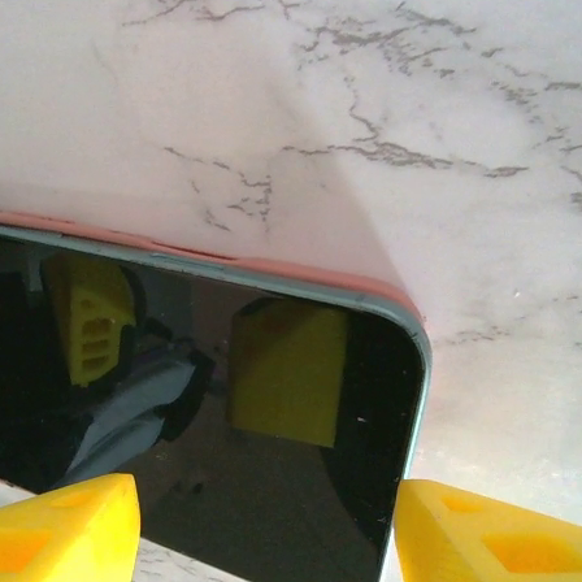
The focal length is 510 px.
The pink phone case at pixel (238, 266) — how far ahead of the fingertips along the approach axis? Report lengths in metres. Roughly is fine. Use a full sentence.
Along the tool axis, the pink phone case at pixel (238, 266) sits beyond the tool tip by 0.03 metres.
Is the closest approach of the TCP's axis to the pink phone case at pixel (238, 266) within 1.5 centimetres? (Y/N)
N
